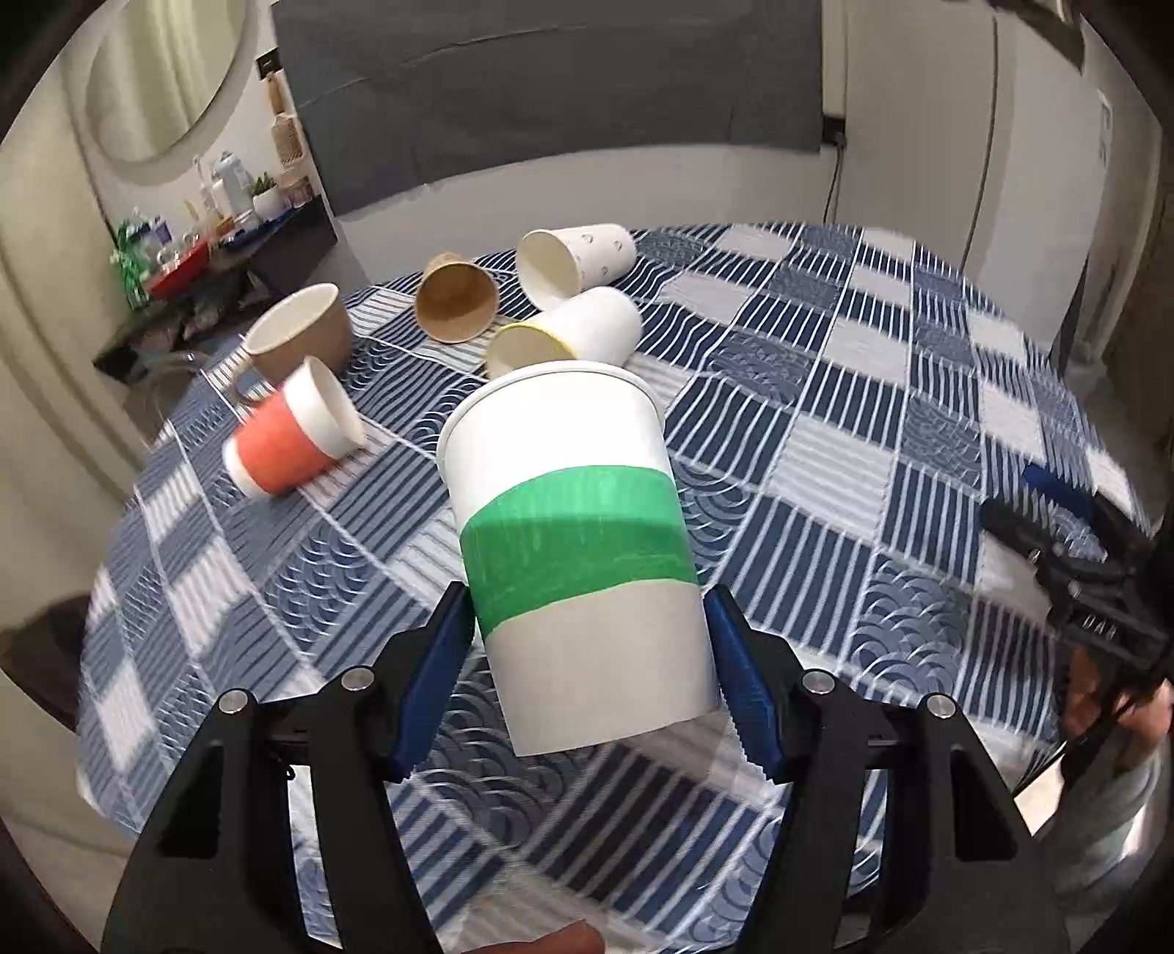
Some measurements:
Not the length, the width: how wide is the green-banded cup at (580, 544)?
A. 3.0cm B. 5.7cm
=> B
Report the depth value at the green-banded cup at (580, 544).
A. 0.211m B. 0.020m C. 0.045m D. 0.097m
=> D
